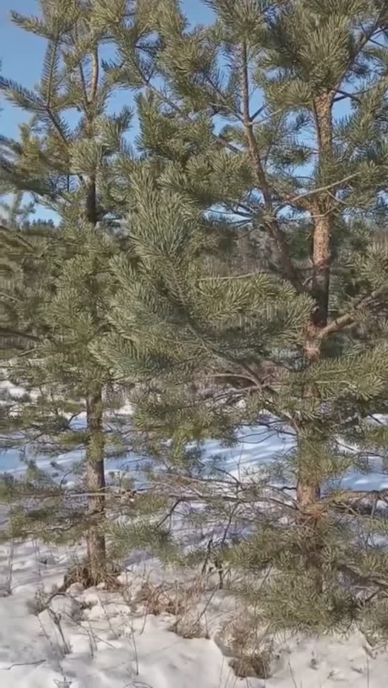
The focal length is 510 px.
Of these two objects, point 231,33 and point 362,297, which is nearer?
point 231,33

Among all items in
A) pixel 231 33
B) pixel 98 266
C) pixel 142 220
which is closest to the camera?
pixel 142 220

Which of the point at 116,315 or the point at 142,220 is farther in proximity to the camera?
the point at 116,315

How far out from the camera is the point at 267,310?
193cm

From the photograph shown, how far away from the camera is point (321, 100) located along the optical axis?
8.00 feet

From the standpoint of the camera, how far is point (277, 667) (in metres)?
2.69

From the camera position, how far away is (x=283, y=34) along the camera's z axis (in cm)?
204

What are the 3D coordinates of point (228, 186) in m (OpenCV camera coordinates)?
(0.14, -0.65, 2.12)

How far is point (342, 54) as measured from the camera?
6.28 feet

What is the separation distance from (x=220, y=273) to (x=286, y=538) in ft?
4.43

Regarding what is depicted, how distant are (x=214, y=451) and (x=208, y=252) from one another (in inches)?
202

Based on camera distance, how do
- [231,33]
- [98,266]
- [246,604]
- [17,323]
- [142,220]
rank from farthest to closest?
[17,323] > [98,266] > [246,604] > [231,33] > [142,220]

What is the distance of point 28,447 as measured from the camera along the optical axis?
3.86 m

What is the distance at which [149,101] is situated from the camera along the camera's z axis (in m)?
2.38

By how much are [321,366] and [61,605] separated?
8.37 feet

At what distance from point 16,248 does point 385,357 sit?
9.27 feet

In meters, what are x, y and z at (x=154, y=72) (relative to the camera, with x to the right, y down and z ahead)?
(-0.18, -1.25, 2.36)

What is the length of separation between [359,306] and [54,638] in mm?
2497

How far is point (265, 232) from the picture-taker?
2.74 m

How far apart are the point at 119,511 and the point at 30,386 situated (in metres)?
1.21

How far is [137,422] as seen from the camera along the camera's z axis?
2.55 m

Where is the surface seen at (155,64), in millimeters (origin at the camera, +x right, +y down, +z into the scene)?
(-175, -1272, 2340)

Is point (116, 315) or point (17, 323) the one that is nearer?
point (116, 315)
